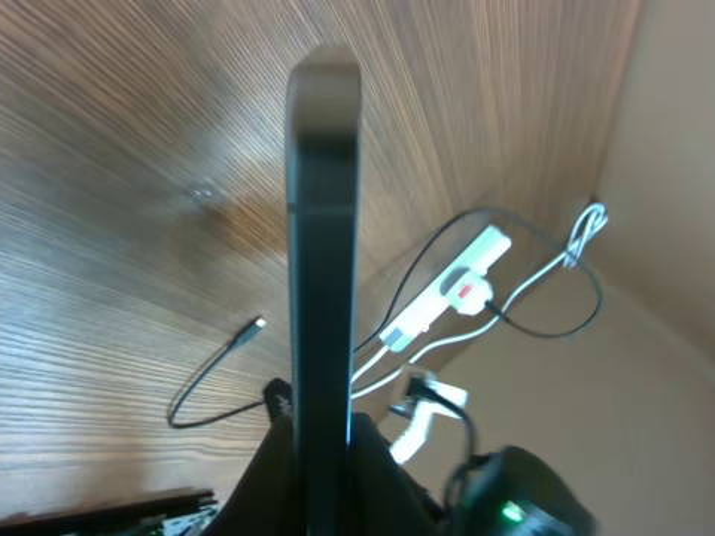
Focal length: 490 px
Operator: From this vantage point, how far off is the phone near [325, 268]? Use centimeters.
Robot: Around 6.1 cm
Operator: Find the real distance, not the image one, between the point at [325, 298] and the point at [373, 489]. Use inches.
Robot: Around 1.0 in
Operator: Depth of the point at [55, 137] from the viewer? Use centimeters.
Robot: Around 20.6 cm
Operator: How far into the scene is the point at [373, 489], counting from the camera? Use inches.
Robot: Around 2.5 in
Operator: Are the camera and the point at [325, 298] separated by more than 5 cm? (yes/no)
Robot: Yes
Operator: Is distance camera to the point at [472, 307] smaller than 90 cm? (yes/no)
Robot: Yes
